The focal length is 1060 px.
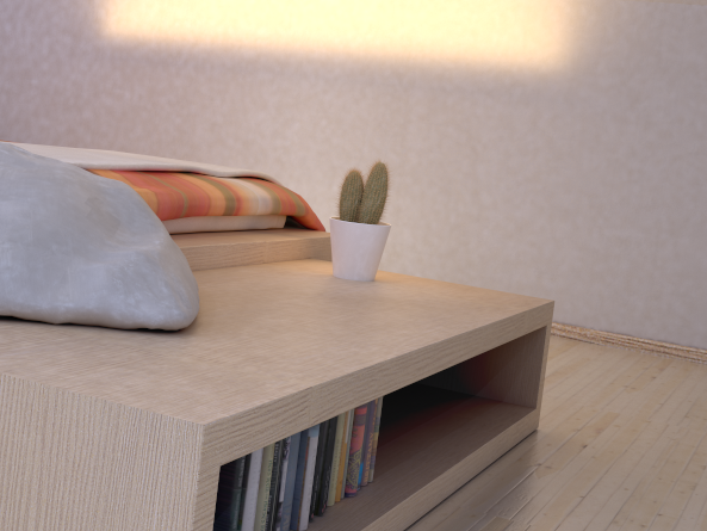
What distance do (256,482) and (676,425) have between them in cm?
162

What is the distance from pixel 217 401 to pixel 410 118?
2984 millimetres

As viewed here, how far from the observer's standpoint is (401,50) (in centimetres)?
408

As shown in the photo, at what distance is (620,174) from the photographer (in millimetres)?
3757

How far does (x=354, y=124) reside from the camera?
418 cm

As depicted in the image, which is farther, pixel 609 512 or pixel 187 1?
pixel 187 1

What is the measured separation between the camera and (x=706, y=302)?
3.66m

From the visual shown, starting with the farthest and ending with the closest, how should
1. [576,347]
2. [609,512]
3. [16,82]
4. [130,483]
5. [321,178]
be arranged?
1. [16,82]
2. [321,178]
3. [576,347]
4. [609,512]
5. [130,483]

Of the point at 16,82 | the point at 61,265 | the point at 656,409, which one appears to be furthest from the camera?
the point at 16,82

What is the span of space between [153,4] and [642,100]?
84.5 inches

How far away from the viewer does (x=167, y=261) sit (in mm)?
1650

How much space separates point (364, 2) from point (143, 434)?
3240 mm

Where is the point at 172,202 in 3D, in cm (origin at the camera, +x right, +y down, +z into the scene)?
(-39, -14, 227)

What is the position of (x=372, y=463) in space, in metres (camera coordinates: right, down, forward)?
(0.03, 0.33, 1.79)

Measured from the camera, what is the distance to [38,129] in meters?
4.84

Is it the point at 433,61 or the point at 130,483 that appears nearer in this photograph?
the point at 130,483

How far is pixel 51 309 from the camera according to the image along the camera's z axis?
4.93 ft

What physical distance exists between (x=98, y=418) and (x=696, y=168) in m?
2.93

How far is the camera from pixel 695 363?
3653 millimetres

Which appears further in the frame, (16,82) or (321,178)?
(16,82)

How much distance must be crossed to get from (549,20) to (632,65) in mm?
353

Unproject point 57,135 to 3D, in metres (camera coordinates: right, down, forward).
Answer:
(-1.34, -0.59, 4.80)

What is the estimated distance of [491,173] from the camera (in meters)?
3.96
